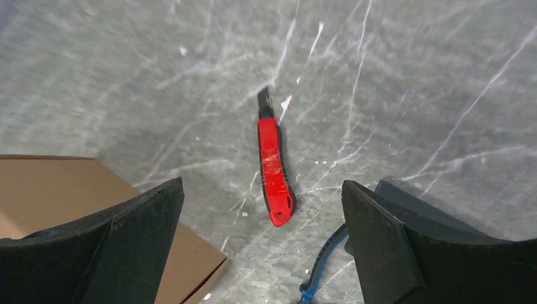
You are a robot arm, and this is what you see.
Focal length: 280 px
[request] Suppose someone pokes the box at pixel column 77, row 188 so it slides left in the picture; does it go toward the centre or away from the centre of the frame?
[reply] Away from the centre.
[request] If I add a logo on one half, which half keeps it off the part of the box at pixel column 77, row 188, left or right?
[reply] Right.
